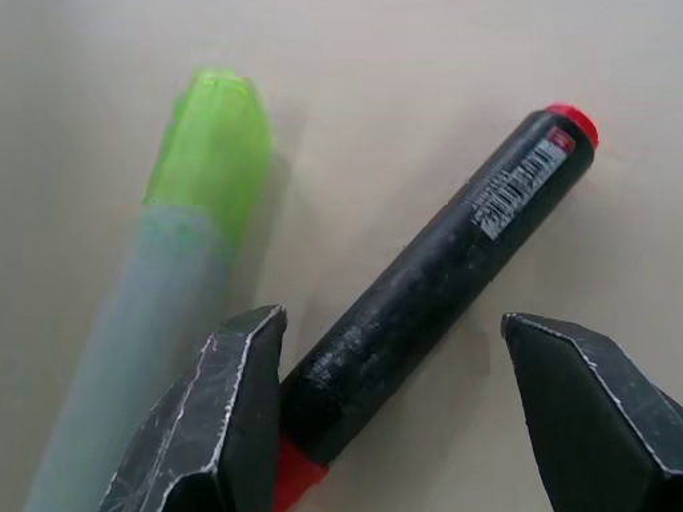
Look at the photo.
Kindly provide the distance between the spot at (308, 315) and the red marker located at (436, 269). (Unit: centimetres)

3.1 centimetres.

In this photo, does the red marker located at (436, 269) lie less than 8 centimetres from the point the shot was taken from? Yes or no?

No.

Which is nearer to us in this shot, the spot at (358, 177) or the spot at (472, 256)?

The spot at (472, 256).

What's the z-distance of the spot at (308, 315) from the camera, in centimetres?

11.7 centimetres.

Could you check if the spot at (487, 256) is closer to the camera than 7 centimetres? Yes or no?

No.

How far apart are the spot at (540, 318) and the spot at (358, 177) in real space, point to point, in centimetres?

5.7 centimetres.

